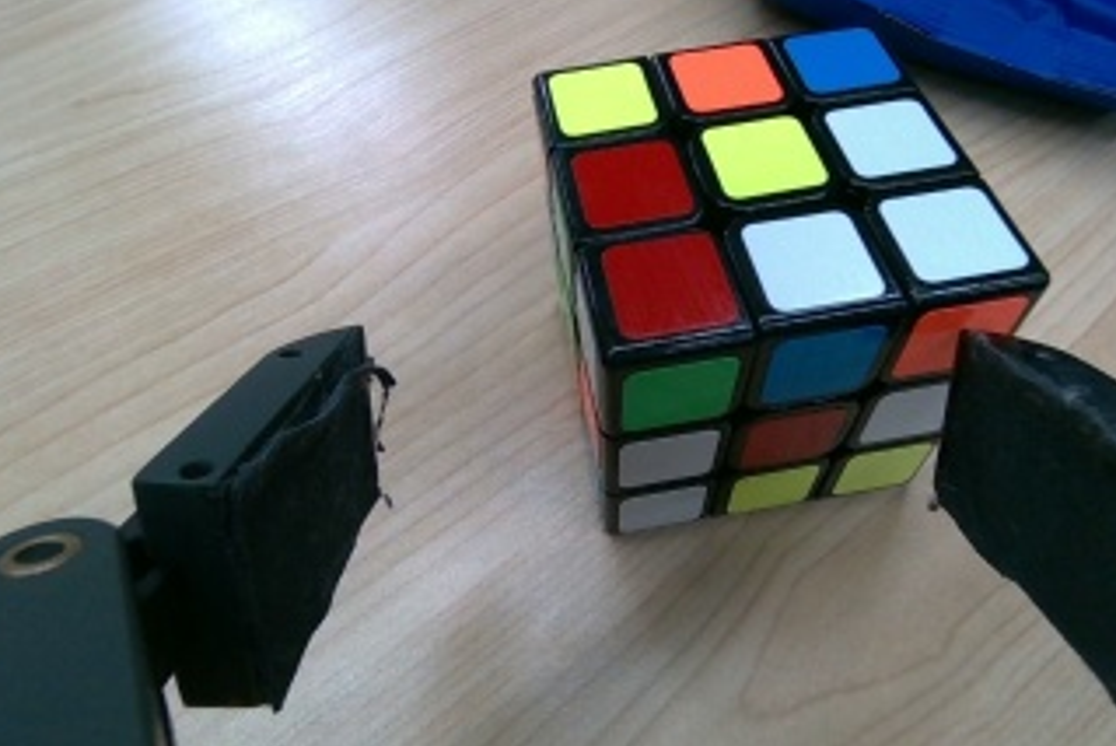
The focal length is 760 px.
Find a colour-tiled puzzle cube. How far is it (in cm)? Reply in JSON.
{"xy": [788, 243], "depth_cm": 8.4}
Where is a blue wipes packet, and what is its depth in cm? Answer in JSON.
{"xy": [1089, 19], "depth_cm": 17.4}
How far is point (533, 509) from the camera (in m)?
0.138
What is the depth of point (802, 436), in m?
0.111
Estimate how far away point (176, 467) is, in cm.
6.7
